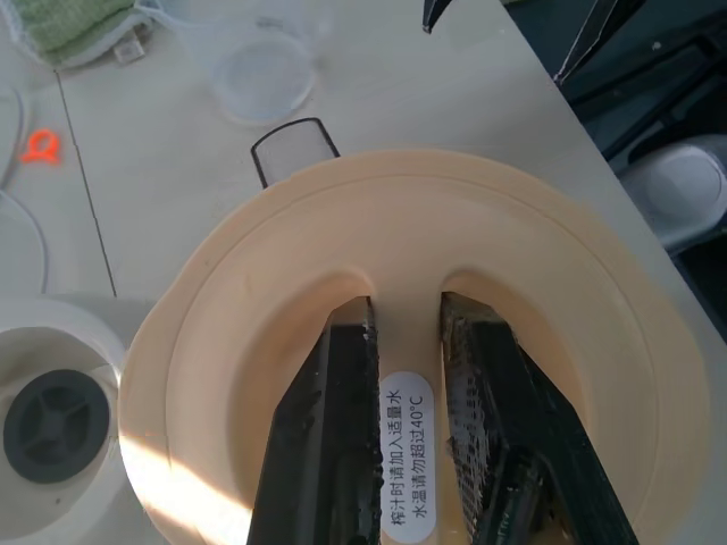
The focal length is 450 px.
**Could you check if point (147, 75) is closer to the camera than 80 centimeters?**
Yes.

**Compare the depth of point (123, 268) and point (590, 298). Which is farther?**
Point (123, 268).

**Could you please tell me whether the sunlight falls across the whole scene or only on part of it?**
Only on part of it

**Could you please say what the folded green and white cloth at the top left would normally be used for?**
Wiping or drying things

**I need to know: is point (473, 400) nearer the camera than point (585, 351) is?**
Yes.

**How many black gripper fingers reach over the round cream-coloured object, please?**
Two black gripper fingers reach over it.

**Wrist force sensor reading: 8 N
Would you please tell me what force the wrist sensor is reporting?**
8 N

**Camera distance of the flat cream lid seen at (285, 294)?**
~10.1 centimeters.

